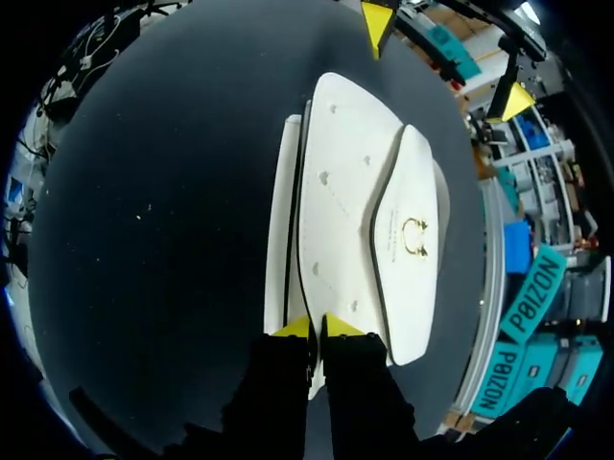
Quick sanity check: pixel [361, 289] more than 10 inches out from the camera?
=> no
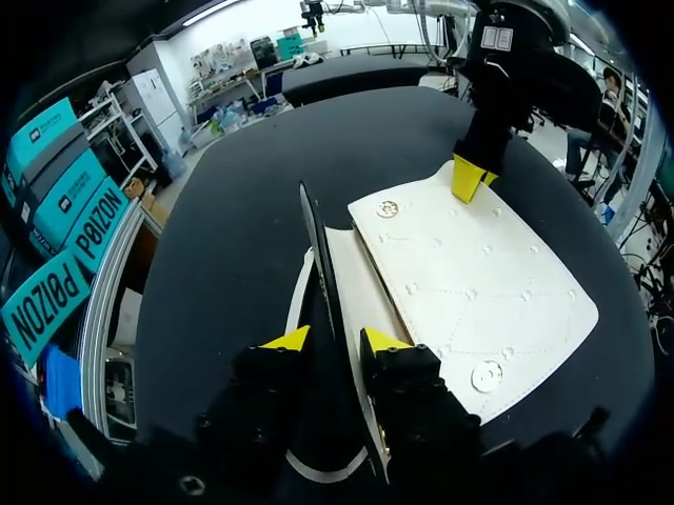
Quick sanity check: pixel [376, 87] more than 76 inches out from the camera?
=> no
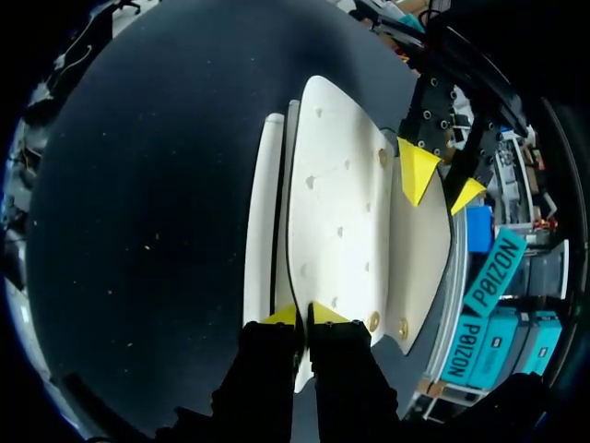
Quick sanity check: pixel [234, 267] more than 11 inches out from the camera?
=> no
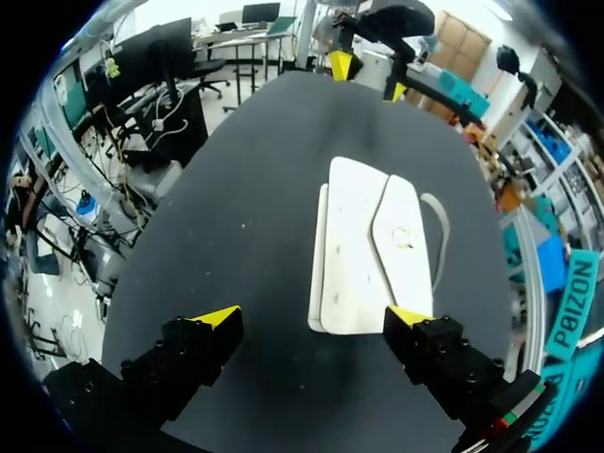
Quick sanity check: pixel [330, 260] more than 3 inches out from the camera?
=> yes
